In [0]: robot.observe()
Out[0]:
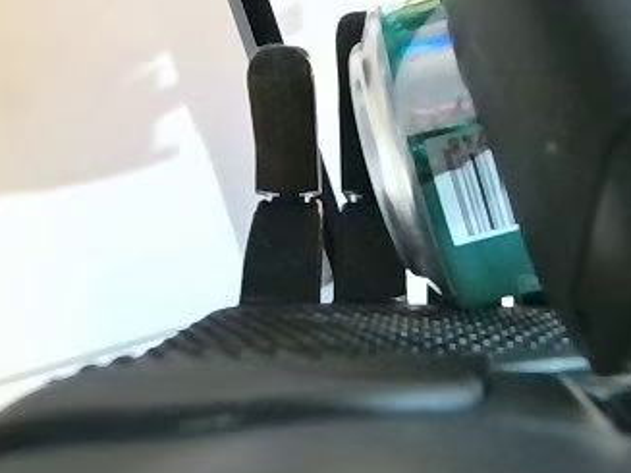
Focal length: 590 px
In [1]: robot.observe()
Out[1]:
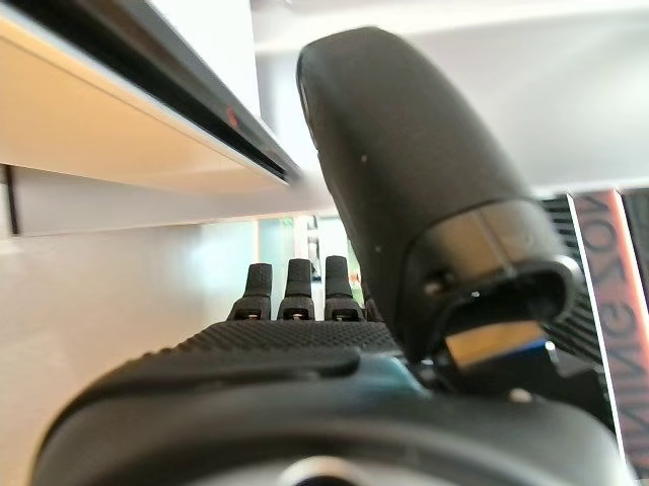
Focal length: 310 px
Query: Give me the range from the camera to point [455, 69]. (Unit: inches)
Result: 25.7 inches
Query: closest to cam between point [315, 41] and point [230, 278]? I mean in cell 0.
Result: point [315, 41]
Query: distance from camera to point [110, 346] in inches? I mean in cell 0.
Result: 13.5 inches
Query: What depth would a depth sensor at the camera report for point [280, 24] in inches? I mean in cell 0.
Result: 10.5 inches
